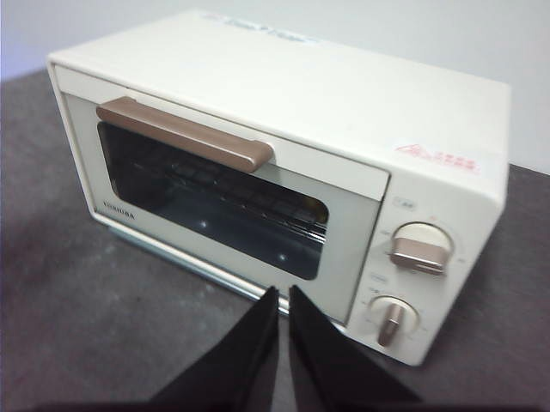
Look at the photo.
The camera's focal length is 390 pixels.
The surface at [65, 228] closer than the surface at [319, 50]?
No
The surface at [522, 156] closer than the surface at [149, 385]?
No
The surface at [270, 278] closer than the surface at [48, 146]?
Yes
Between the surface at [522, 156] and the surface at [319, 50], how far is it in cm? Reply in plain English.
Measured point to point, the surface at [319, 50] and the surface at [522, 156] are 45.9 cm apart.
